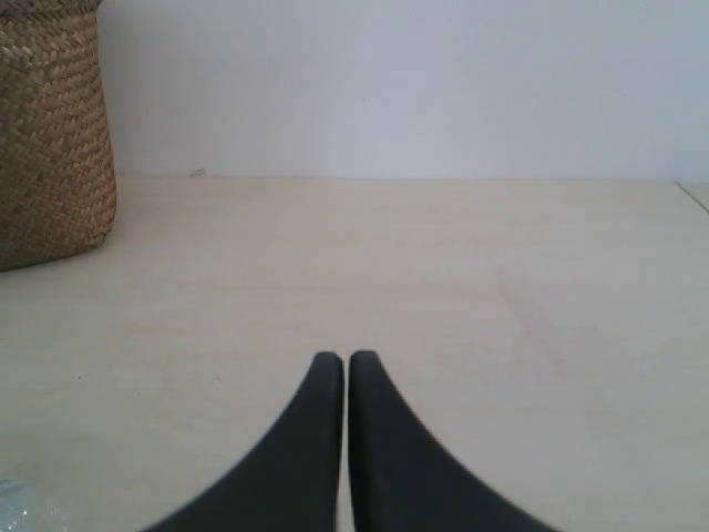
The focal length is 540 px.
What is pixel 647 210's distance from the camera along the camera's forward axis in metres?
0.61

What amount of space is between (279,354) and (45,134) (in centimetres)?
28.4

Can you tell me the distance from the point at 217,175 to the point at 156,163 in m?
0.08

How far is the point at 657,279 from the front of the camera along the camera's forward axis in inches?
19.18

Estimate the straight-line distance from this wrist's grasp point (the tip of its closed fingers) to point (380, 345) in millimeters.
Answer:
296

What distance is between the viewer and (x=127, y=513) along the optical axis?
0.29 m

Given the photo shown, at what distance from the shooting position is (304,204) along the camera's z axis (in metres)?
0.62

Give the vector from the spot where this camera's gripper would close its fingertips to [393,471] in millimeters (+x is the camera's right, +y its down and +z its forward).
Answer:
(6, -2, -48)

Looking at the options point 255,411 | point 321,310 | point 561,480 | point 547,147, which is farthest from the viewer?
point 547,147

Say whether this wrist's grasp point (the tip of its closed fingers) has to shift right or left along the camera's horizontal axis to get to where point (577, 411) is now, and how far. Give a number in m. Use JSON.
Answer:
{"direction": "right", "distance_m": 0.146}

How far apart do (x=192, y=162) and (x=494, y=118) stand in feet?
1.24

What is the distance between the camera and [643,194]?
641mm

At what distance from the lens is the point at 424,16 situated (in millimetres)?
596

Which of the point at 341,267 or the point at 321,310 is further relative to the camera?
the point at 341,267

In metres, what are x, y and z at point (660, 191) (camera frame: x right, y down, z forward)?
(0.362, -0.063, 0.649)

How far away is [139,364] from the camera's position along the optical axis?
39.6 cm

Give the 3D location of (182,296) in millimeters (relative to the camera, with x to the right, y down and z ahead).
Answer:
(-146, 44, 468)

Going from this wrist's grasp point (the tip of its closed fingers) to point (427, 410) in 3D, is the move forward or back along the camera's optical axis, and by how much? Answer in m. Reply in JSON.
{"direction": "forward", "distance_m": 0.236}

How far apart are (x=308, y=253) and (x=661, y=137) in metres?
0.45

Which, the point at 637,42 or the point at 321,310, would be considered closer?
the point at 321,310

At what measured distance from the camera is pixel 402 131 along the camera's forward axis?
2.174ft

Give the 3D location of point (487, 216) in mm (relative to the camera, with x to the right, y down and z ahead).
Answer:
(148, -30, 597)

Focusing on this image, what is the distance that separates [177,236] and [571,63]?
1.537 feet

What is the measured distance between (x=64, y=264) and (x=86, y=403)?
20.0cm

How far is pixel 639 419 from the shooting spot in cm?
35.0

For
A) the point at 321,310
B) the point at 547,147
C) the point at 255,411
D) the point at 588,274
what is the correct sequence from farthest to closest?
the point at 547,147
the point at 588,274
the point at 321,310
the point at 255,411
